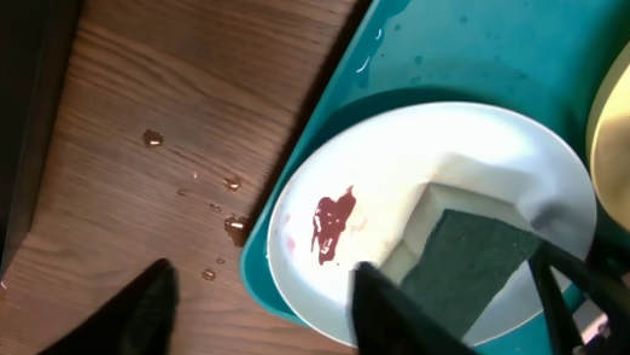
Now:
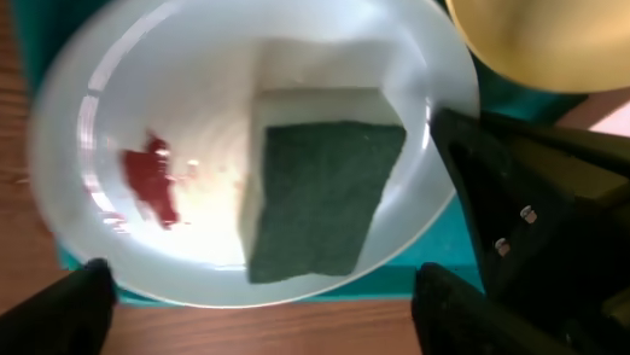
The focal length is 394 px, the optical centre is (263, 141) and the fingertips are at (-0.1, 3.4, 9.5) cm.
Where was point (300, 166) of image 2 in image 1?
[459, 241]
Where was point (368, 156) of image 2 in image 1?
[507, 249]
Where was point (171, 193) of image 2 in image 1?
[339, 237]
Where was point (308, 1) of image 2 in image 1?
[485, 138]
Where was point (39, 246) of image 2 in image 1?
[217, 236]
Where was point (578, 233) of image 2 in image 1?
out of view
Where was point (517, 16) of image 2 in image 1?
[625, 177]
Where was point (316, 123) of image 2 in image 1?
[478, 215]
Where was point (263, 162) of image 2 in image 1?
[432, 231]
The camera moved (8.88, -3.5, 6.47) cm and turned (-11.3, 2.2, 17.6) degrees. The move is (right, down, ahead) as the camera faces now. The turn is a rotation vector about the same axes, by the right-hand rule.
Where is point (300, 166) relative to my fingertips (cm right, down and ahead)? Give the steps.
Match in image 1: (459, 241)
Lens distortion: small
With the camera's turn undone = (459, 241) rotated by (11.3, -2.2, -17.6) degrees = (446, 102)
Disparity in x = 446 − 300 = 146 px
Pixels from centre = 446 − 263 = 183 px
Depth = (focal length × move right − pixels from centre × move ahead) / disparity = (394 × 8.88 − 183 × 6.47) / 146 = (3498.72 − 1184.01) / 146 = 2314.71 / 146 = 15.9 cm
Right of the camera = (x − centre x) × depth / focal length = (300 − 263) × 15.9 / 394 = 1.5 cm
Down from the camera = (y − centre y) × depth / focal length = (166 − 141) × 15.9 / 394 = 1.0 cm
Offset = (right, down, depth) − fingertips = (1.5, 1.0, 15.9) − (-0.1, 3.4, 9.5) = (1.6, -2.4, 6.4) cm
Between the fingers? no
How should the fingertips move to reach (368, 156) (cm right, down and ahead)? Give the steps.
Match in image 1: (507, 249)
Lens distortion: small
With the camera's turn undone = (507, 249) rotated by (11.3, -2.2, -17.6) degrees = (492, 96)
Disparity in x = 492 − 368 = 124 px
Pixels from centre = 492 − 263 = 229 px
Depth = (focal length × move right − pixels from centre × move ahead) / disparity = (394 × 8.88 − 229 × 6.47) / 124 = (3498.72 − 1481.63) / 124 = 2017.09 / 124 = 16.3 cm
Right of the camera = (x − centre x) × depth / focal length = (368 − 263) × 16.3 / 394 = 4.3 cm
Down from the camera = (y − centre y) × depth / focal length = (156 − 141) × 16.3 / 394 = 0.6 cm
Offset = (right, down, depth) − fingertips = (4.3, 0.6, 16.3) − (-0.1, 3.4, 9.5) = (4.4, -2.8, 6.8) cm
Between the fingers? no
